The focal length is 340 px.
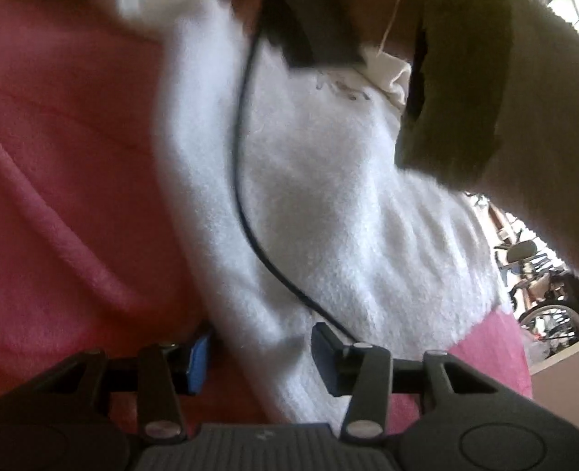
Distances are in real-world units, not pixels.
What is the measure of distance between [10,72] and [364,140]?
29.5 cm

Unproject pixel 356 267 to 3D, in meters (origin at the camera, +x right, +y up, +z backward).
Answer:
(0.040, -0.019, -0.197)

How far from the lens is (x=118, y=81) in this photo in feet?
0.578

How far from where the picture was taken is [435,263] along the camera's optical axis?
0.274 metres

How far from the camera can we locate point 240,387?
5.09 inches

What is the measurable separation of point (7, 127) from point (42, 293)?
8.3 cm

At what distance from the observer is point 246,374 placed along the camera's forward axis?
5.12 inches

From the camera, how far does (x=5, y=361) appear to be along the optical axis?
0.265 feet

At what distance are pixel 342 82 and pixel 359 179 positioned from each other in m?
0.207

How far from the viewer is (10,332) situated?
86mm

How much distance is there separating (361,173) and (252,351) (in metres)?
0.183

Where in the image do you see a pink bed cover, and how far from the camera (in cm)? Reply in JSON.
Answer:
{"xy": [32, 165], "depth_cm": 11.6}

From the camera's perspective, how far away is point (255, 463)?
0.164 feet

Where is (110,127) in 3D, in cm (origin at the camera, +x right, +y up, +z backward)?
(-9.4, 5.9, -15.7)

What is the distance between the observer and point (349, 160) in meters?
0.270

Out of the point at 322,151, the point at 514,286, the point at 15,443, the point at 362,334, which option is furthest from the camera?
the point at 514,286

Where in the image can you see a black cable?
[237, 165]

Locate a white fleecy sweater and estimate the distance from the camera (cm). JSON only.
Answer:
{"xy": [330, 211], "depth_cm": 21.3}

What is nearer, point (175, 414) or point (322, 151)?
point (175, 414)

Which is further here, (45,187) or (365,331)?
(365,331)
